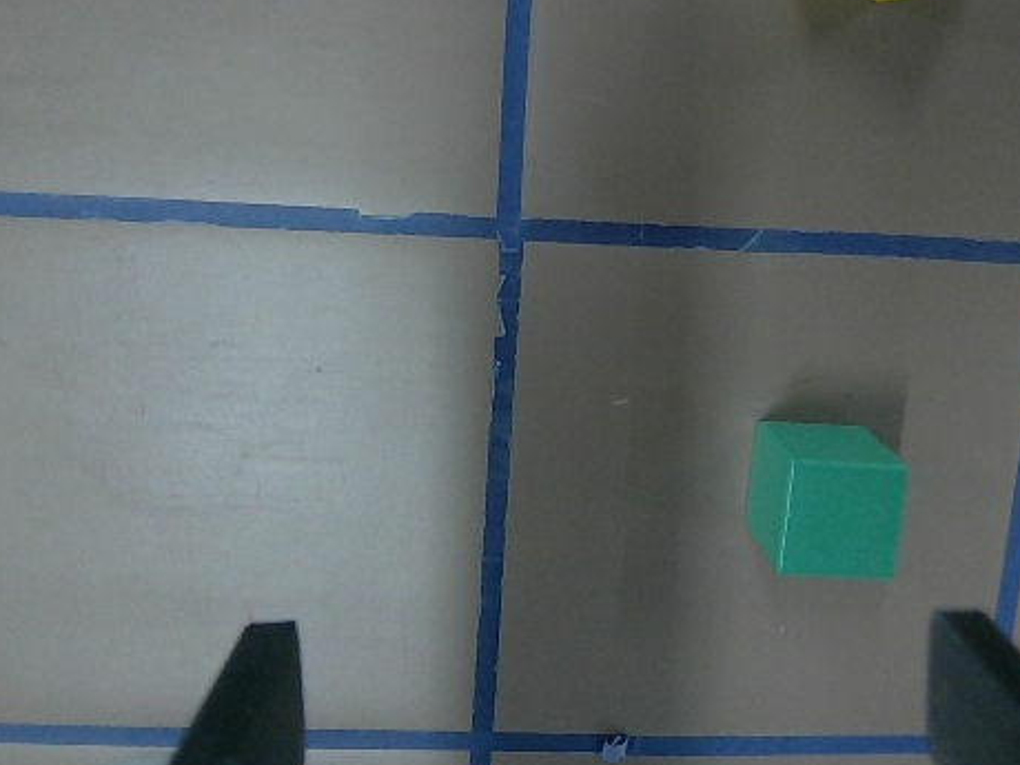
width of the green cube in centimetres? Reply in plain English. The green cube has a width of 6.4 cm.
